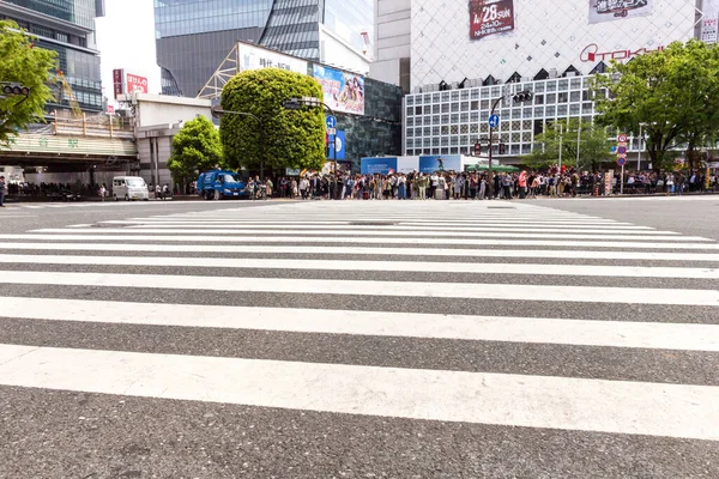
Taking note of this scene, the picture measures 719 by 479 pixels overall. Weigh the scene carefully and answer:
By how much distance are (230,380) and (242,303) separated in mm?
1517

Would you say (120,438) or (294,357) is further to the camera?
(294,357)

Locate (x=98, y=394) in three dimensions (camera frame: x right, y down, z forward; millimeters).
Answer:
(-1297, 772, 2471)

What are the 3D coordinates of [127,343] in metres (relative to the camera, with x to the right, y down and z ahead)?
(-1.49, 0.67, 3.20)

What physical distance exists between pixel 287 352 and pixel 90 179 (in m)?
55.0

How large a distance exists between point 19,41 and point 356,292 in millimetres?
27177

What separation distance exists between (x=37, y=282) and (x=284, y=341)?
3236mm

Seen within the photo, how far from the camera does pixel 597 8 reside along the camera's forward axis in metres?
75.2

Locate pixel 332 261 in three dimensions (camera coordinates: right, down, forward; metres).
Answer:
(-0.31, 0.26, 5.79)

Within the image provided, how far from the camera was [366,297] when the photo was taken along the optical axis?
4.22 m

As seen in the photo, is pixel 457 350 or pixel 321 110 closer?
pixel 457 350

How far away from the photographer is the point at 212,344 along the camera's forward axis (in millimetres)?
3170

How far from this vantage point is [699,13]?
2776 inches

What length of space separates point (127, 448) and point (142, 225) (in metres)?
8.90

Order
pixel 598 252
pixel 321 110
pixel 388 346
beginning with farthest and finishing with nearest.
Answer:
pixel 321 110, pixel 598 252, pixel 388 346

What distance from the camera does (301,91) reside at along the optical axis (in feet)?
124

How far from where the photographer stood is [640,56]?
106 feet

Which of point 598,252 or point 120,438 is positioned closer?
point 120,438

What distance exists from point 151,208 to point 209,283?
13695mm

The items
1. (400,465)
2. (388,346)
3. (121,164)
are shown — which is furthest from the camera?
(121,164)

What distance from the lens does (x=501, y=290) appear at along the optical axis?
442cm

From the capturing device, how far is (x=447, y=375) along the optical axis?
8.70 feet

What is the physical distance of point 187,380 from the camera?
2627mm
